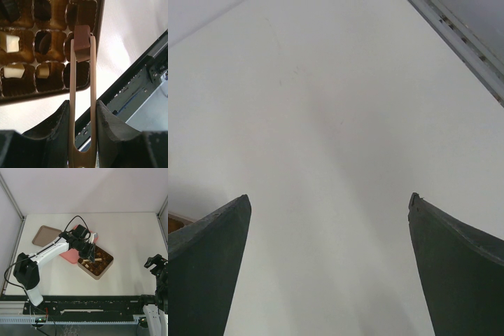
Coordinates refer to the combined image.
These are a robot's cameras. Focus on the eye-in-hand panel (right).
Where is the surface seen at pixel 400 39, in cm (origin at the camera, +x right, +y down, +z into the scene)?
(9.8, -19.6, 46.0)

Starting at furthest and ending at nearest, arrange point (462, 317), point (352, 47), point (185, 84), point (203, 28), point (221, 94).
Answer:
point (203, 28)
point (185, 84)
point (221, 94)
point (352, 47)
point (462, 317)

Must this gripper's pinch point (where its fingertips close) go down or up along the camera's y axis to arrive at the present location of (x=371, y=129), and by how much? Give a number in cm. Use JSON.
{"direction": "up", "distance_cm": 7.1}

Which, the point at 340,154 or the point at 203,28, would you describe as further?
the point at 203,28

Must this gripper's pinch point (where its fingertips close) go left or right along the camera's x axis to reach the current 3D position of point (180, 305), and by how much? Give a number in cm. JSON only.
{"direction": "left", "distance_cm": 3.8}

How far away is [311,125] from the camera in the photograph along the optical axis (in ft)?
1.473

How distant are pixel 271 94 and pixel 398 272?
33.6 cm

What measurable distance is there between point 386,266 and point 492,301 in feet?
0.933

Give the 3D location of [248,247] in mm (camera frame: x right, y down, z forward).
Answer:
(-119, 107, 406)

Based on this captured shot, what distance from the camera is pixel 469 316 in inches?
3.36

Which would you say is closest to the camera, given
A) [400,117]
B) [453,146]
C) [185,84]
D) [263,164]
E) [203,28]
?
[453,146]

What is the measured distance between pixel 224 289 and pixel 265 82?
44.9 centimetres

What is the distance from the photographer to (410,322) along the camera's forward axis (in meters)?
0.318

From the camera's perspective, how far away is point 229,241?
0.381 feet

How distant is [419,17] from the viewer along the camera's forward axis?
46.4 centimetres

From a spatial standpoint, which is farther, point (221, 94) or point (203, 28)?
point (203, 28)

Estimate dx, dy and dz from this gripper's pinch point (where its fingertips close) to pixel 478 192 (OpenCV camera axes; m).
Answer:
(0.167, 0.011, 0.197)

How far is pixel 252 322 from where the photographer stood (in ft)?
1.205

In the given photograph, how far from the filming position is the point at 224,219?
0.367 feet

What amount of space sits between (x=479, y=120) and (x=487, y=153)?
1.76 inches

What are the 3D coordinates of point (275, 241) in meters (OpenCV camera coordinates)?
(-0.080, 0.097, 0.398)

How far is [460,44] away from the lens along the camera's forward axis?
448 mm

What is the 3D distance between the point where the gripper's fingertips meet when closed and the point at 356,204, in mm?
238

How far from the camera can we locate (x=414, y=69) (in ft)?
1.419

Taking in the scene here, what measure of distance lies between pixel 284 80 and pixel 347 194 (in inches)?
9.09

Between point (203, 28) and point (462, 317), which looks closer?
point (462, 317)

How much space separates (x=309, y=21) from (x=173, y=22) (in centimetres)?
29.2
